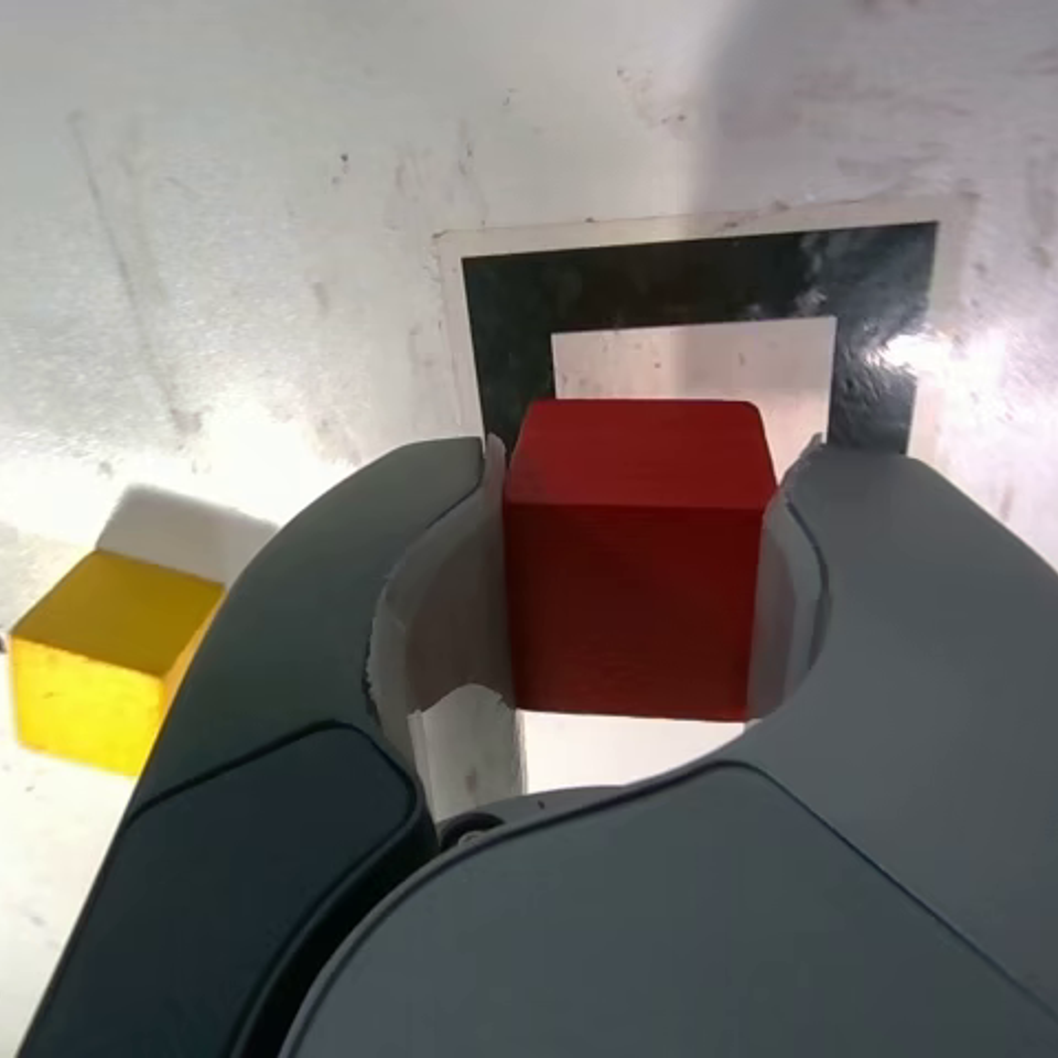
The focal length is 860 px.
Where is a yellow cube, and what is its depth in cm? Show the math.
Position in the image: (102, 651)
Opposite edges: (53, 752), (141, 562)
Size in the image = √((141 - 53)² + (752 - 562)²) = 209 px
True size ≈ 5.4 cm
Distance = focal length × true size / size in the image = 860 × 5.4 / 209 = 22.2 cm
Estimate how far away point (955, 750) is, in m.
0.063
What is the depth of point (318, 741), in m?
0.073
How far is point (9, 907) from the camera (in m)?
0.343
